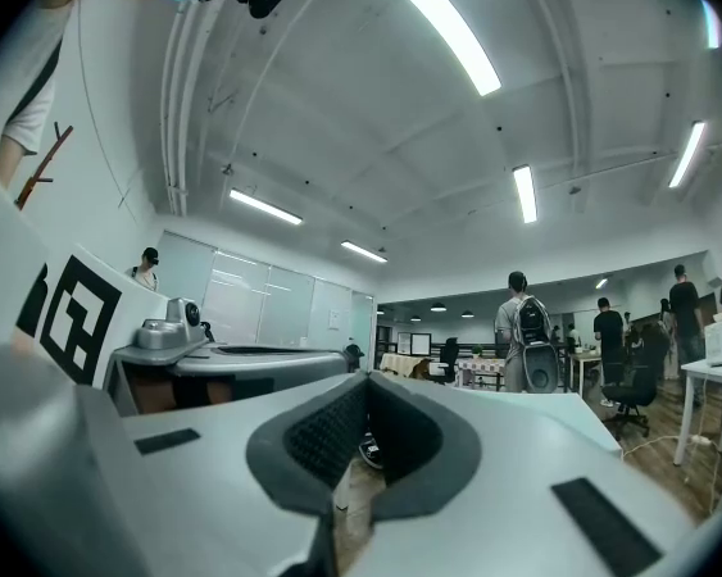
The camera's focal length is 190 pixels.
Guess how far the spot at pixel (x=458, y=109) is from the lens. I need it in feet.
As far as I can tell, the spot at pixel (x=458, y=109) is 5.5 ft from the camera.
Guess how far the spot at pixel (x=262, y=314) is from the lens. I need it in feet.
As far as I can tell, the spot at pixel (x=262, y=314) is 12.0 ft from the camera.
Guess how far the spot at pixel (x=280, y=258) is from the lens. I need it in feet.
As far as I can tell, the spot at pixel (x=280, y=258) is 13.5 ft from the camera.
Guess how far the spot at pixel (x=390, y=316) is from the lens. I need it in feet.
As far as I can tell, the spot at pixel (x=390, y=316) is 21.6 ft from the camera.
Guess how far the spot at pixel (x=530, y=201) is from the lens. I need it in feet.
As far as I can tell, the spot at pixel (x=530, y=201) is 6.2 ft from the camera.
